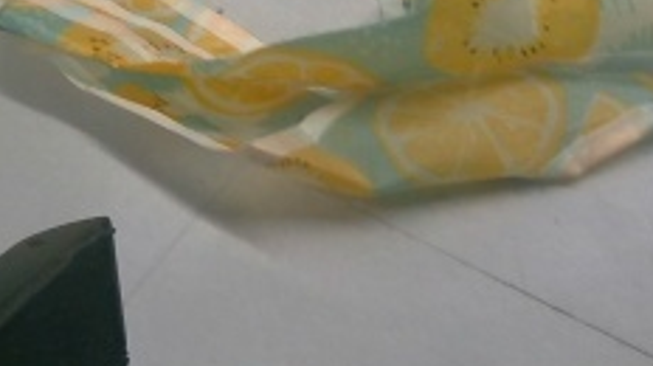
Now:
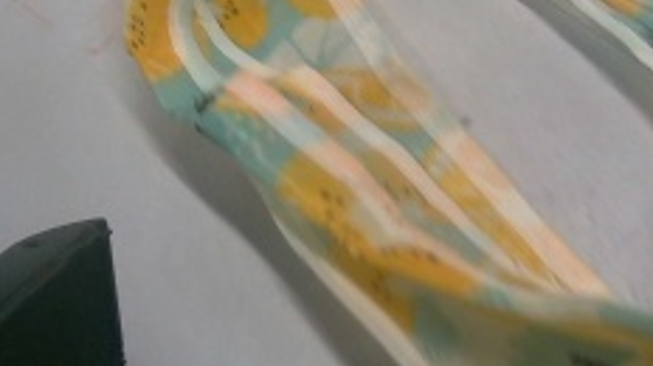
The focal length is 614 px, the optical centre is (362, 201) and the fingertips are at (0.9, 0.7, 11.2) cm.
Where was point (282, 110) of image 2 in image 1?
[61, 4]
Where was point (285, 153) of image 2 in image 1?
[62, 24]
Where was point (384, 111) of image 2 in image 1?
[151, 10]
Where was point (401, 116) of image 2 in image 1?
[164, 11]
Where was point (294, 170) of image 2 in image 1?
[68, 31]
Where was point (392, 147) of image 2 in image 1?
[157, 26]
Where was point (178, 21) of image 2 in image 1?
out of view
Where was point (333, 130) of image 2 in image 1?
[106, 17]
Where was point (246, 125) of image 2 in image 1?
[31, 14]
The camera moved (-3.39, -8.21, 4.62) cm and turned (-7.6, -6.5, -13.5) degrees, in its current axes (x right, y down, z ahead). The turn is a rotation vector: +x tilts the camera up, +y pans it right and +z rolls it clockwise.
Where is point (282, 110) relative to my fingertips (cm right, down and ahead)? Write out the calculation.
Same point in image 1: (61, 4)
Lens distortion: small
Without the rotation = (61, 4) rotated by (7.6, 6.5, 13.5) degrees = (191, -138)
Disparity in y = -138 - 110 = -248 px
Pixels from centre = -138 - 201 = -339 px
Depth = (focal length · move down - pixels from centre · move ahead) / disparity = (614 · (-8.21) - (-339) · 4.62) / (-248) = (-5040.94 - (-1566.18)) / (-248) = -3474.76 / (-248) = 14.0 cm
Right of the camera = (x - centre x) · depth / focal length = (282 - 362) · 14.0 / 614 = -1.8 cm
Down from the camera = (y - centre y) · depth / focal length = (110 - 201) · 14.0 / 614 = -2.1 cm
From the fingertips = (right, down, depth) - fingertips = (-1.8, -2.1, 14.0) - (0.9, 0.7, 11.2) = (-2.7, -2.8, 2.8) cm
Between the fingers? no
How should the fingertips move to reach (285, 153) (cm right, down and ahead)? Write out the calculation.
Same point in image 1: (62, 24)
Lens distortion: small
Without the rotation = (62, 24) rotated by (7.6, 6.5, 13.5) degrees = (188, -117)
Disparity in y = -117 - 153 = -270 px
Pixels from centre = -117 - 201 = -318 px
Depth = (focal length · move down - pixels from centre · move ahead) / disparity = (614 · (-8.21) - (-318) · 4.62) / (-270) = (-5040.94 - (-1469.16)) / (-270) = -3571.78 / (-270) = 13.2 cm
Right of the camera = (x - centre x) · depth / focal length = (285 - 362) · 13.2 / 614 = -1.7 cm
Down from the camera = (y - centre y) · depth / focal length = (153 - 201) · 13.2 / 614 = -1.0 cm
From the fingertips = (right, down, depth) - fingertips = (-1.7, -1.0, 13.2) - (0.9, 0.7, 11.2) = (-2.6, -1.7, 2.0) cm
Between the fingers? no
